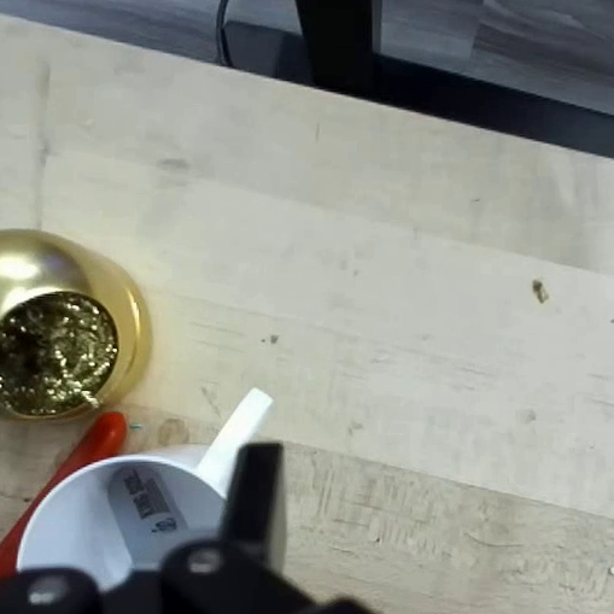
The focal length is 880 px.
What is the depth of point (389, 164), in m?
0.344
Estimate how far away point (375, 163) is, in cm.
34.4
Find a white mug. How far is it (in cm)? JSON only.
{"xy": [138, 503], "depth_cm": 29.0}
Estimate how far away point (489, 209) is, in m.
0.344
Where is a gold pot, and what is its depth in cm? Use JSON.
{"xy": [30, 310], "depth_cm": 28.8}
